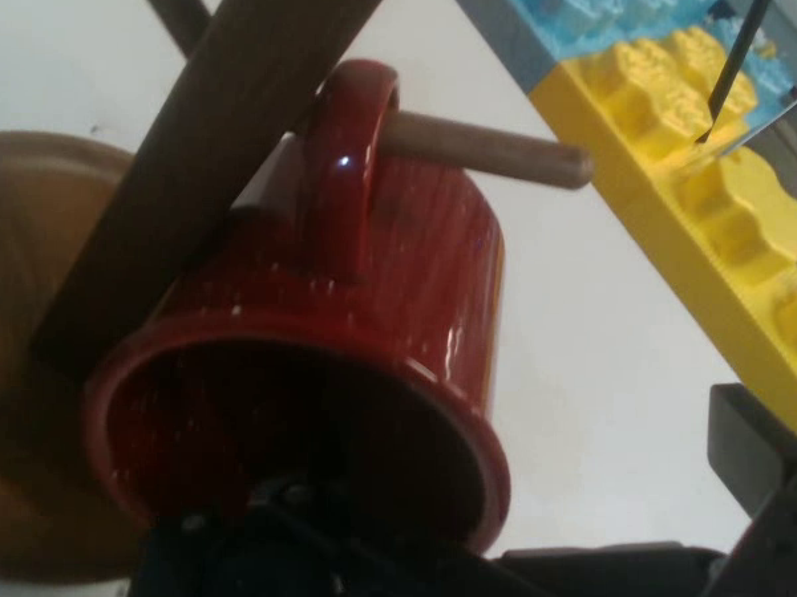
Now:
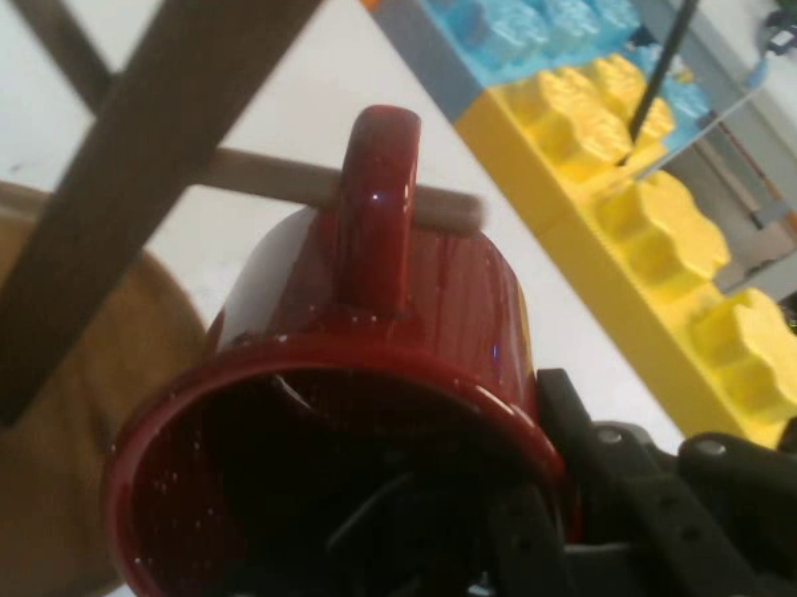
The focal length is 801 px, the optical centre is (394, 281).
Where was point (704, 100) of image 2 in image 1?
[788, 75]
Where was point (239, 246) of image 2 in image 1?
hidden
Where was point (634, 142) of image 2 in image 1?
[715, 118]
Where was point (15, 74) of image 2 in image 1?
[93, 36]
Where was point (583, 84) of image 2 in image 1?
[662, 56]
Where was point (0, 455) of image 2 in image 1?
[81, 412]
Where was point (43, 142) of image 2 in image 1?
[121, 103]
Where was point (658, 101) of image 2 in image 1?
[740, 76]
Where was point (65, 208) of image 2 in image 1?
[151, 149]
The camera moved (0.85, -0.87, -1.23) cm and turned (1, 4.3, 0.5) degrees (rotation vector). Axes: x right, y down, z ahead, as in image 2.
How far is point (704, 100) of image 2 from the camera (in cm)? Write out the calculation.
In image 1: (788, 75)
Lens distortion: small
With the camera's turn undone = (788, 75) rotated by (-1, -4.3, -0.5) degrees = (713, 93)
Parallax in x = 713 − 704 = 9 px, too small to triangulate
Estimated depth ≈ 131.7 cm
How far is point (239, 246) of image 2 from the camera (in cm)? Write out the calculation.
In image 1: hidden, so can't triangulate
Estimated depth ≈ 36.4 cm
